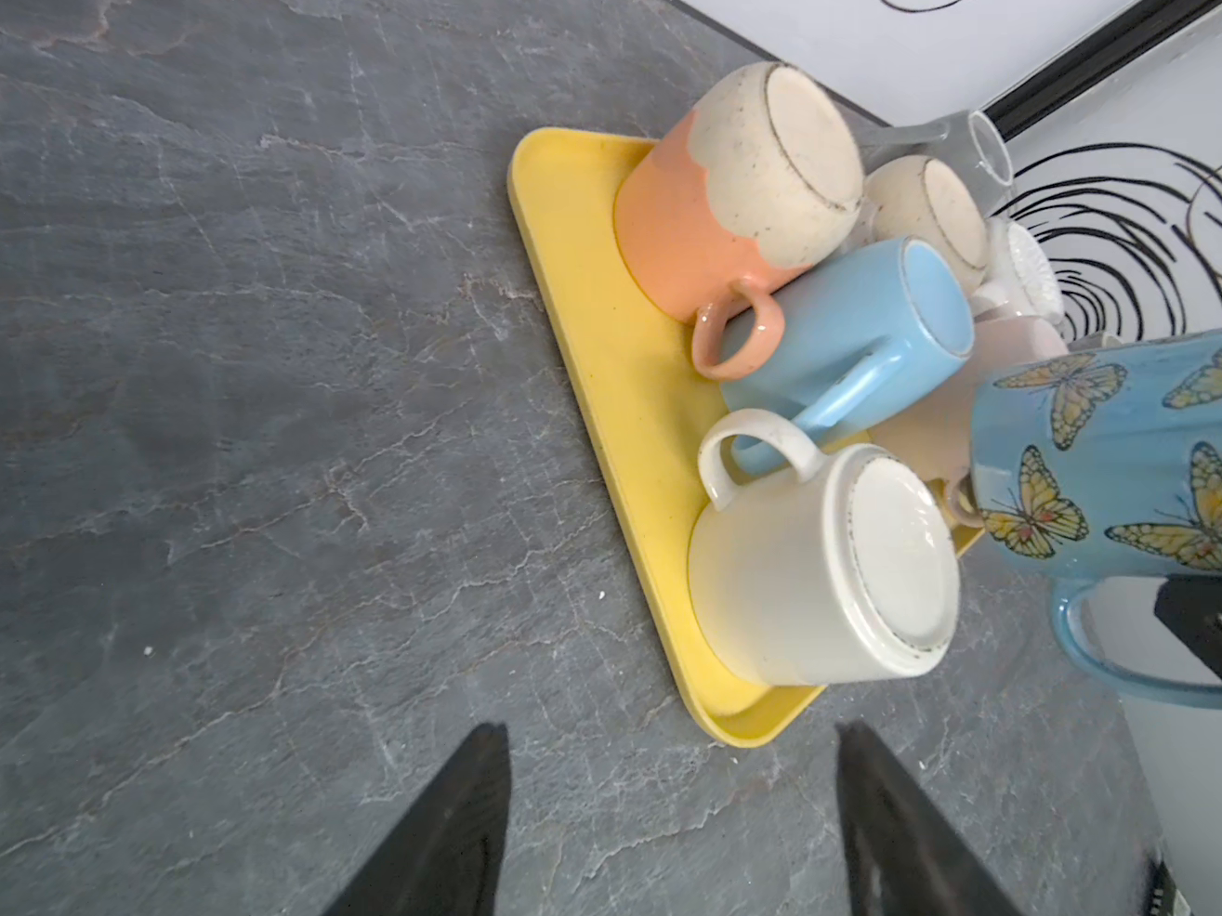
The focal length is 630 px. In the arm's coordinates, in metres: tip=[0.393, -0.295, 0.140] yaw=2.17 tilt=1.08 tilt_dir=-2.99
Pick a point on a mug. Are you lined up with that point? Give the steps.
Mug: at (1177, 444)
Going straight down, the gripper lands at: (389, 739)
Offset right in the image ≈ 0.182 m
Offset up in the image ≈ 0.078 m
Image right, in the arm's axes = (cos(yaw), sin(yaw)) = (cos(2.17), sin(2.17)) = (-0.564, 0.826)
Image up, in the arm's axes = (-sin(yaw), cos(yaw)) = (-0.826, -0.564)
Move = offset right * image right + offset up * image up = 0.182 * (-0.564, 0.826) + 0.078 * (-0.826, -0.564) = (-0.167, 0.106) m
Goal = tip + move = (0.393, -0.295) + (-0.167, 0.106) = (0.226, -0.189) m
Distance to move = sqrt((-0.167)^2 + 0.106^2) = 0.198 m
Lined up (within 0.02 m)? 0.198 >= 0.02, so no
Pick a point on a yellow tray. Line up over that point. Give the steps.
Yellow tray: at (619, 405)
Going straight down, the gripper lands at: (389, 739)
Offset right in the image ≈ 0.075 m
Offset up in the image ≈ 0.122 m
Image right, in the arm's axes = (cos(yaw), sin(yaw)) = (cos(2.17), sin(2.17)) = (-0.564, 0.826)
Image up, in the arm's axes = (-sin(yaw), cos(yaw)) = (-0.826, -0.564)
Move = offset right * image right + offset up * image up = 0.075 * (-0.564, 0.826) + 0.122 * (-0.826, -0.564) = (-0.143, -0.007) m
Goal = tip + move = (0.393, -0.295) + (-0.143, -0.007) = (0.250, -0.302) m
Distance to move = sqrt((-0.143)^2 + (-0.007)^2) = 0.143 m
Lined up before the move (within 0.02 m)? 0.143 >= 0.02, so no
